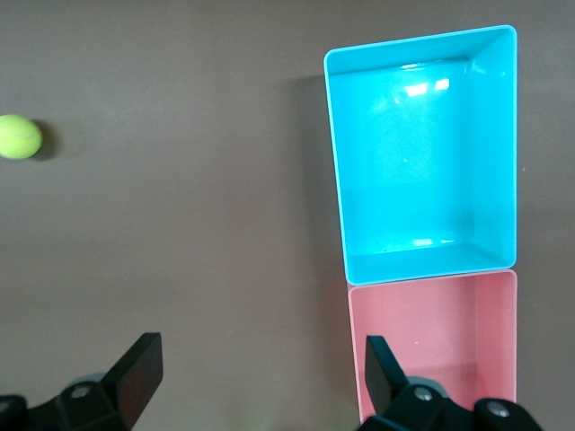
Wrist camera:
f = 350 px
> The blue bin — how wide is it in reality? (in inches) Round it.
10 in
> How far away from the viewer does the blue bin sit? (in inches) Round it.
21 in
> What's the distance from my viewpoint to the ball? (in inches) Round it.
20 in
